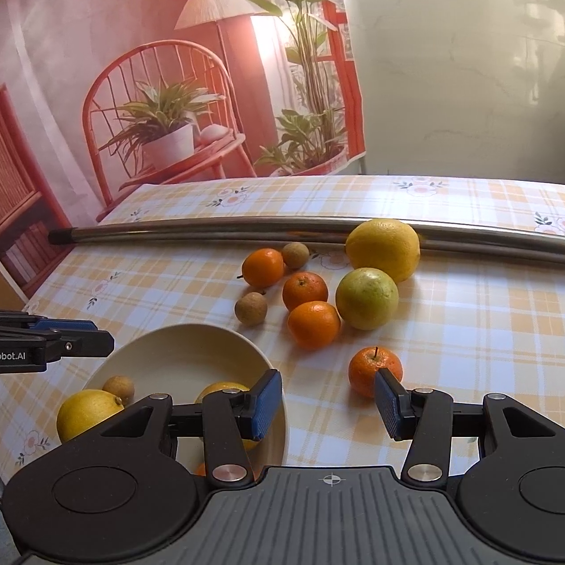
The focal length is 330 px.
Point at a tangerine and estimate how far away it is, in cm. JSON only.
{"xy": [314, 323], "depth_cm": 24.0}
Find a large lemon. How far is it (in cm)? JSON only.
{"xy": [87, 407], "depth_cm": 18.4}
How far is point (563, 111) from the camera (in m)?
0.927
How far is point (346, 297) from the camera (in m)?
0.244
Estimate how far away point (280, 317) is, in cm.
28.8
